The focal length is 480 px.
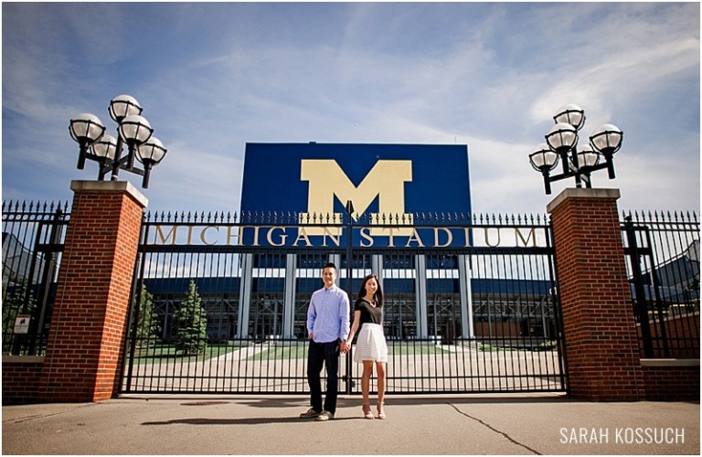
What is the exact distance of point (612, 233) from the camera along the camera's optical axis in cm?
749

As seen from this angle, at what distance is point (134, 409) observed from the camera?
5984 mm

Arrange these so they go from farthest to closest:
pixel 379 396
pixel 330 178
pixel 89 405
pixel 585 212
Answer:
pixel 330 178 → pixel 585 212 → pixel 89 405 → pixel 379 396

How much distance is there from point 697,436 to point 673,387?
3.25 m

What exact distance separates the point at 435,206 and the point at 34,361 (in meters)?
20.2

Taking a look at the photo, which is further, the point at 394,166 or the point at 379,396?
the point at 394,166

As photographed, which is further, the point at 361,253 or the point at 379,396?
the point at 361,253

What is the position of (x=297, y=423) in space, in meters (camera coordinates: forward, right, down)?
(4.92, -0.55, 2.02)

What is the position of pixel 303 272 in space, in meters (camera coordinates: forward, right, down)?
(29.12, -2.88, 2.71)

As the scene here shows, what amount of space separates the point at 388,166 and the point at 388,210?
2.76 metres

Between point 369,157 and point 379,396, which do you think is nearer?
point 379,396

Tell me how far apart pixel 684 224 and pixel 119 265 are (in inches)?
364

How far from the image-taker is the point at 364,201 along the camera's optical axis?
2397cm

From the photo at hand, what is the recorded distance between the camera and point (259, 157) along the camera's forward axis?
2514cm

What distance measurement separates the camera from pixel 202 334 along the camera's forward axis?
23.9 metres

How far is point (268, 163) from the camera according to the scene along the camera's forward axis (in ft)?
81.9

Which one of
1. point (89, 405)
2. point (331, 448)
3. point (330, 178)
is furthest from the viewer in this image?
point (330, 178)

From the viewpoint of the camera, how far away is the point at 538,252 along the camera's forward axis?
820cm

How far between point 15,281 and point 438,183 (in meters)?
20.4

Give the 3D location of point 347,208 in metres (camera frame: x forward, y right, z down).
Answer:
(8.22, -0.06, -0.34)

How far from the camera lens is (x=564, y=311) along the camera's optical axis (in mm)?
7770

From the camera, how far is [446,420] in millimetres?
5148

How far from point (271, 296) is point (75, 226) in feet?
84.5
